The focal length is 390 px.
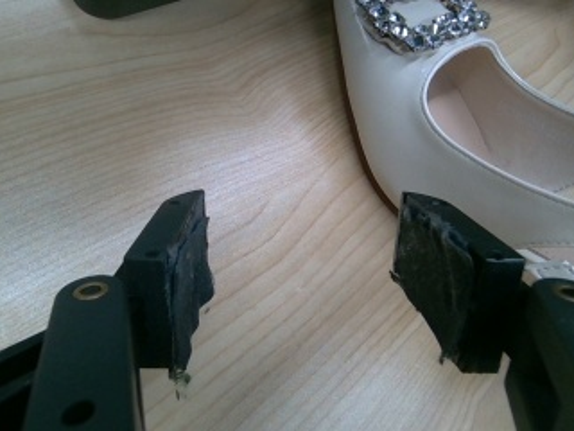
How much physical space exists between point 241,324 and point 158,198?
0.05 meters

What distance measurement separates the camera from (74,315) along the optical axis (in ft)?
0.20

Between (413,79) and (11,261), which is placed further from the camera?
(413,79)

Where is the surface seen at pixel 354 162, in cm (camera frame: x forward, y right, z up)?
(18.2, 3.1, 2.4)

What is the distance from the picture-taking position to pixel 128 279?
70mm

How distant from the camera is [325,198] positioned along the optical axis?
0.553ft

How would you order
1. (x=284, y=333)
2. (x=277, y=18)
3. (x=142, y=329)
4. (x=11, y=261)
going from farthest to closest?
(x=277, y=18), (x=284, y=333), (x=11, y=261), (x=142, y=329)

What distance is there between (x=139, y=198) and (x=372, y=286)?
99 mm

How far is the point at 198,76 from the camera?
0.528 ft

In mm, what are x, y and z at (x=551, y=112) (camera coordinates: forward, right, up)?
(174, 114, 45)

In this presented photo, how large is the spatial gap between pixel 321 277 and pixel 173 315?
3.55 inches

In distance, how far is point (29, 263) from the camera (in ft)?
0.38

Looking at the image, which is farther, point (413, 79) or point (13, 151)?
point (413, 79)

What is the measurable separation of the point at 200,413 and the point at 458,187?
122mm

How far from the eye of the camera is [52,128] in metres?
0.13

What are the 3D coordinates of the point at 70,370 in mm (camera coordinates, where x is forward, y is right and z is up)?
(51, -30, -21)

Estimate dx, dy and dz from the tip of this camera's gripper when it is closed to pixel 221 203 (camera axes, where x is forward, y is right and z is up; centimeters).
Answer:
(3.6, -2.8, 0.6)

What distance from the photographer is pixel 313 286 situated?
15.3 centimetres

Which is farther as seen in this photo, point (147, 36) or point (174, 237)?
point (147, 36)

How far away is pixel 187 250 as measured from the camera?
3.32 inches

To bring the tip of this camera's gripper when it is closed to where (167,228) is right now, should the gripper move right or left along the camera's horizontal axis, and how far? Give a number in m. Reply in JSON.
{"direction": "left", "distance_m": 0.028}

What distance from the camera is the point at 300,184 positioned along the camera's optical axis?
0.543 feet

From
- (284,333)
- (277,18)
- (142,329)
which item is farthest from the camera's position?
(277,18)

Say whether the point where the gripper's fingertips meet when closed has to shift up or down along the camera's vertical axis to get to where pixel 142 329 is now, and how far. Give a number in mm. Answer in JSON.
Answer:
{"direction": "down", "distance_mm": 20}

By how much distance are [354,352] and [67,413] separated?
0.12 metres

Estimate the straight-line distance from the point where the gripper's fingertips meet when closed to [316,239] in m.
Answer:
0.05

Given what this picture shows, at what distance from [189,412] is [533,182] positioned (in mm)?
176
